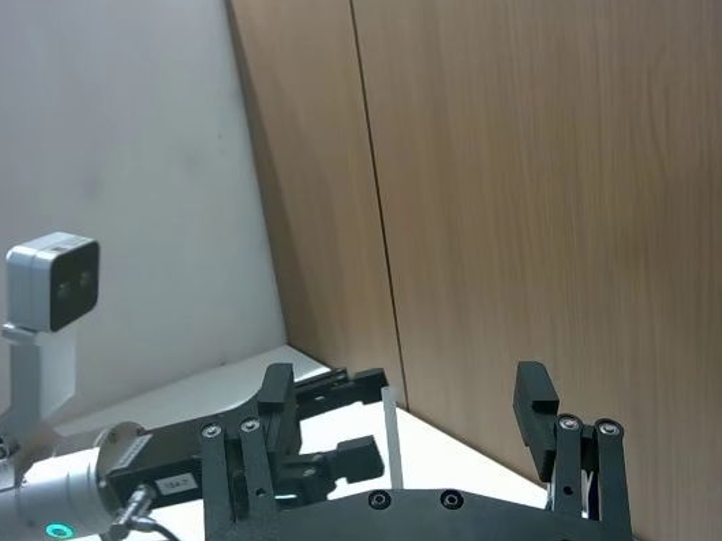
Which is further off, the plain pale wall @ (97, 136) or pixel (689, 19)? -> plain pale wall @ (97, 136)
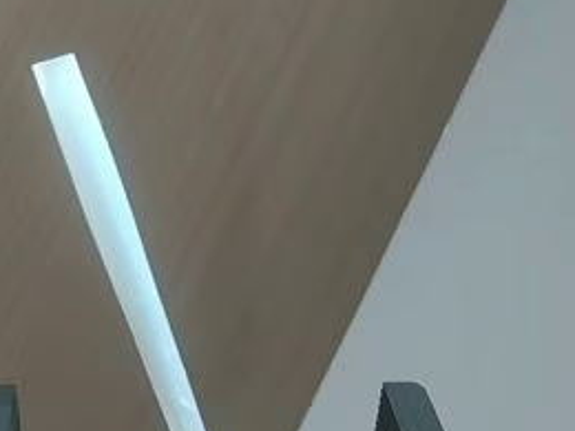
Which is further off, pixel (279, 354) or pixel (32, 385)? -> pixel (279, 354)
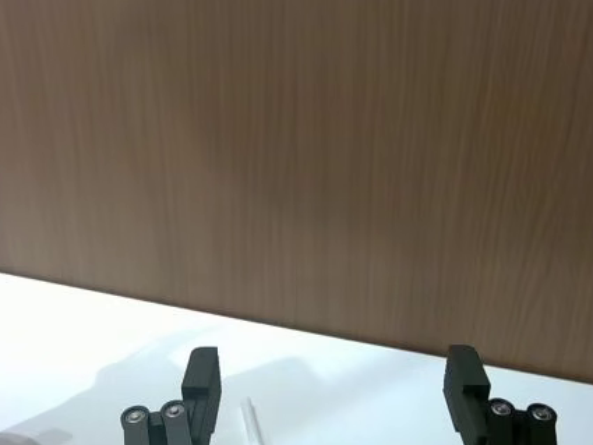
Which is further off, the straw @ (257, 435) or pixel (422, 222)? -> pixel (422, 222)
